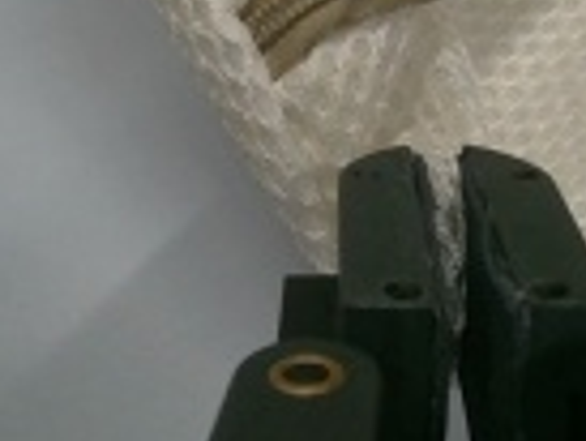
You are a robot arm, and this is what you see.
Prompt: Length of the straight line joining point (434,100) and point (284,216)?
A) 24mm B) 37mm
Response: A

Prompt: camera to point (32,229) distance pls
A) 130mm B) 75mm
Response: A

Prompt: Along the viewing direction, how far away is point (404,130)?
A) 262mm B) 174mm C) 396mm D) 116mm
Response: D

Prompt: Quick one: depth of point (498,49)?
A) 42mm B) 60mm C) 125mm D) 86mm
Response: C

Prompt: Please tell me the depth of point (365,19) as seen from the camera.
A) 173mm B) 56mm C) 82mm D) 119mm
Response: D

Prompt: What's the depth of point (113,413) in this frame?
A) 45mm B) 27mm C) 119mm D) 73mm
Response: C

